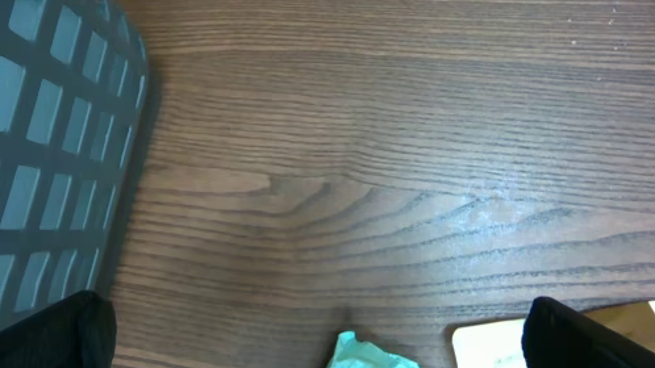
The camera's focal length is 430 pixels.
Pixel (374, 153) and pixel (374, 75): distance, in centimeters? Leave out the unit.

5.3

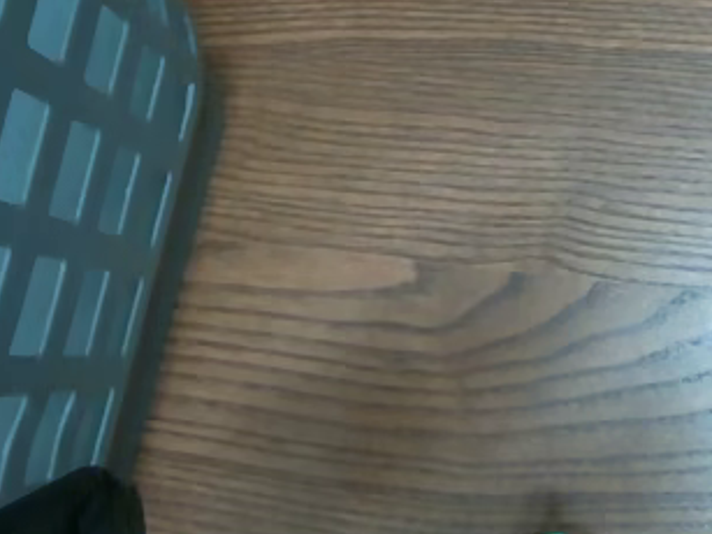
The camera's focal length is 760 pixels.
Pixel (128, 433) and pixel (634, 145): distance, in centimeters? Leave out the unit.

21.0

